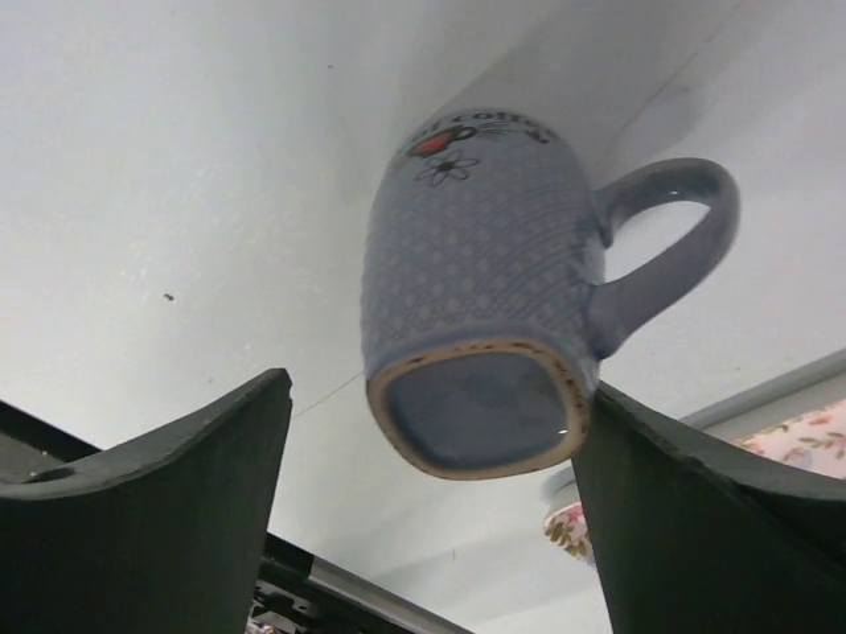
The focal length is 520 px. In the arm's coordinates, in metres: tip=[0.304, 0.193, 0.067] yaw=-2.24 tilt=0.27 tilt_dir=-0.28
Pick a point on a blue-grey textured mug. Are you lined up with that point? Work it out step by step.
Blue-grey textured mug: at (492, 311)
Spot straight below the gripper: (424, 378)
Offset right in the image ≈ 0.016 m
Offset up in the image ≈ 0.044 m
Image right, in the arm's axes = (cos(yaw), sin(yaw)) = (cos(-2.24), sin(-2.24)) = (-0.620, -0.784)
Image up, in the arm's axes = (-sin(yaw), cos(yaw)) = (0.784, -0.620)
Move = offset right × image right + offset up × image up = 0.016 × (-0.620, -0.784) + 0.044 × (0.784, -0.620) = (0.025, -0.040) m
Target = tip + move = (0.304, 0.193) + (0.025, -0.040) = (0.329, 0.153) m
Distance to move = √(0.025² + (-0.040)²) = 0.047 m
Lined up (within 0.02 m)? 0.047 ≥ 0.02, so no
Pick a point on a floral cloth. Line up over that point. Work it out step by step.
Floral cloth: at (809, 443)
Spot straight below the gripper: (424, 378)
Offset right in the image ≈ 0.162 m
Offset up in the image ≈ -0.076 m
Image right, in the arm's axes = (cos(yaw), sin(yaw)) = (cos(-2.24), sin(-2.24)) = (-0.620, -0.784)
Image up, in the arm's axes = (-sin(yaw), cos(yaw)) = (0.784, -0.620)
Move = offset right × image right + offset up × image up = 0.162 × (-0.620, -0.784) + (-0.076) × (0.784, -0.620) = (-0.160, -0.080) m
Target = tip + move = (0.304, 0.193) + (-0.160, -0.080) = (0.144, 0.113) m
Distance to move = √((-0.160)² + (-0.080)²) = 0.179 m
Lined up before moving (within 0.02 m)? 0.179 ≥ 0.02, so no
